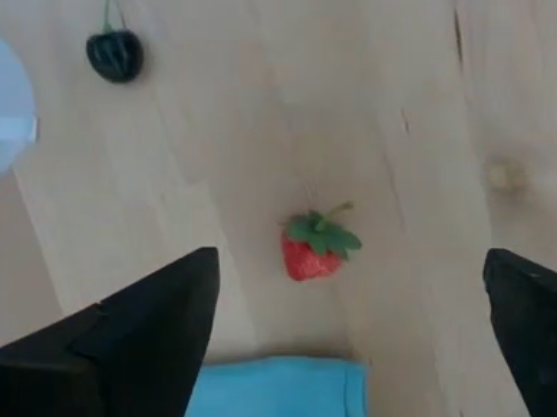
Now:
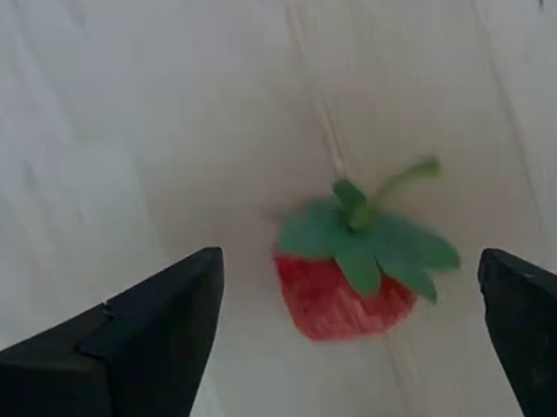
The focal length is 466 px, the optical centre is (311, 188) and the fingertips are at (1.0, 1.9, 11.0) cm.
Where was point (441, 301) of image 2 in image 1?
[355, 262]
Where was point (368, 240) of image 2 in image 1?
[323, 235]
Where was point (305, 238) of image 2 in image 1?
[295, 233]
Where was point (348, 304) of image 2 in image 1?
[313, 263]
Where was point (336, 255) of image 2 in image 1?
[309, 241]
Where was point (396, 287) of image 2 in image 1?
[333, 256]
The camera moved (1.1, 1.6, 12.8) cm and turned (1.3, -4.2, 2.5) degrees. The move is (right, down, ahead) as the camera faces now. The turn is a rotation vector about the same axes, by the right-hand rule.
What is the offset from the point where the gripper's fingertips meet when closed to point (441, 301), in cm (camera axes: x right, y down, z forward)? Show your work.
Match in image 1: (355, 262)
Lens distortion: small
Corrected for the turn = (355, 262) rotated by (-1.3, 4.2, -2.5) degrees = (393, 271)
Disparity in x = 393 - 441 = -48 px
Pixels from centre = 393 - 311 = 82 px
Depth = (focal length * move right - pixels from centre * move ahead) / disparity = (466 * 1.1 - 82 * 12.8) / (-48) = (512.6 - 1049.6) / (-48) = -537 / (-48) = 11.2 cm
Right of the camera = (x - centre x) * depth / focal length = (441 - 311) * 11.2 / 466 = 3.1 cm
Down from the camera = (y - centre y) * depth / focal length = (301 - 188) * 11.2 / 466 = 2.7 cm
Offset = (right, down, depth) - fingertips = (3.1, 2.7, 11.2) - (1.0, 1.9, 11.0) = (2.1, 0.8, 0.2) cm
Between the fingers? maybe
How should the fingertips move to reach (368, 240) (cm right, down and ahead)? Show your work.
Match in image 1: (323, 235)
Lens distortion: small
Corrected for the turn = (323, 235) rotated by (-1.3, 4.2, -2.5) degrees = (360, 245)
Disparity in x = 360 - 368 = -8 px, too small to triangulate
Estimated depth: about 10.5 cm
Right of the camera = (x - centre x) * depth / focal length = (368 - 311) * 10.5 / 466 = 1.3 cm
Down from the camera = (y - centre y) * depth / focal length = (240 - 188) * 10.5 / 466 = 1.2 cm
Offset = (right, down, depth) - fingertips = (1.3, 1.2, 10.5) - (1.0, 1.9, 11.0) = (0.3, -0.7, -0.5) cm
Between the fingers? yes
